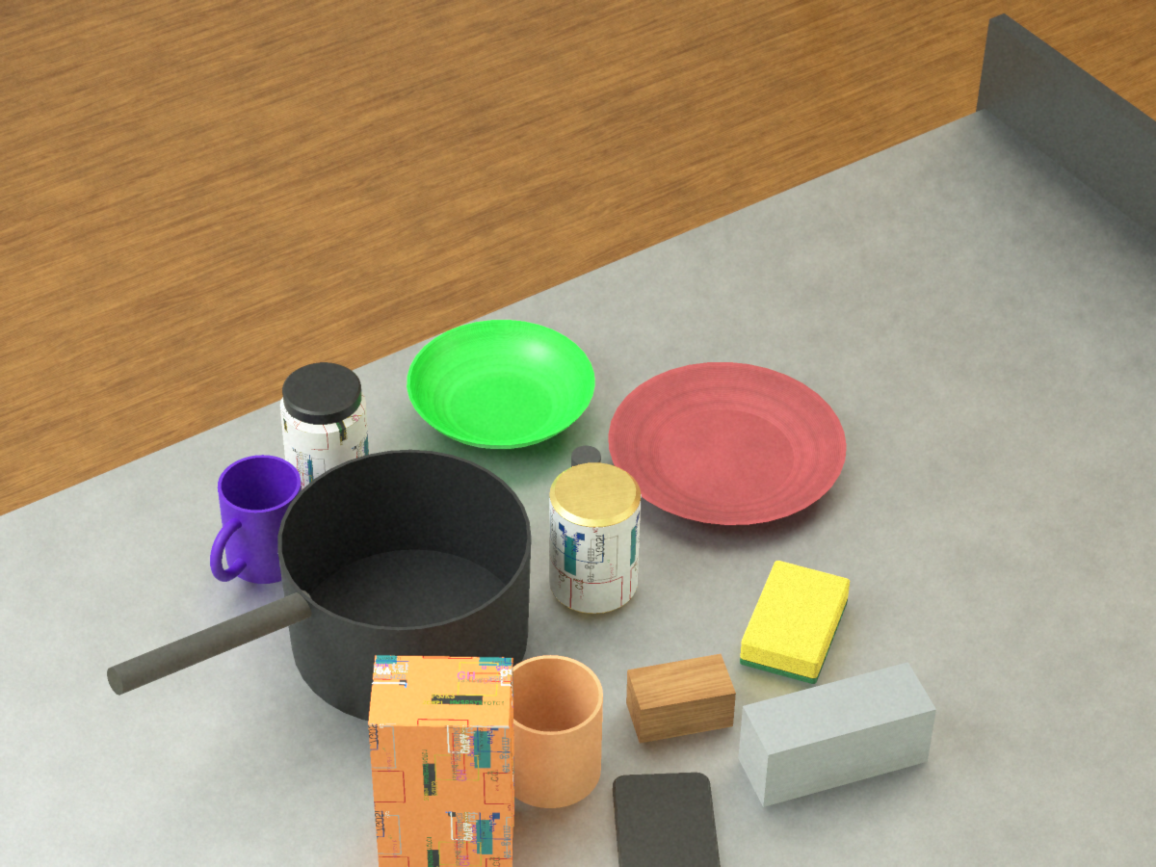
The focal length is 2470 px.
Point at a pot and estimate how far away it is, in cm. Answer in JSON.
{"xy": [381, 572], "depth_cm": 207.2}
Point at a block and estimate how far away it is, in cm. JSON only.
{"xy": [835, 734], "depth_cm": 187.2}
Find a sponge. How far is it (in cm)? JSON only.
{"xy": [795, 621], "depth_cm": 200.3}
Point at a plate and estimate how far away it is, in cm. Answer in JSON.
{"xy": [727, 443], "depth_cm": 219.2}
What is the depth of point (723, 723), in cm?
195.3
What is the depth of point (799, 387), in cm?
222.2
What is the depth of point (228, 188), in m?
3.782
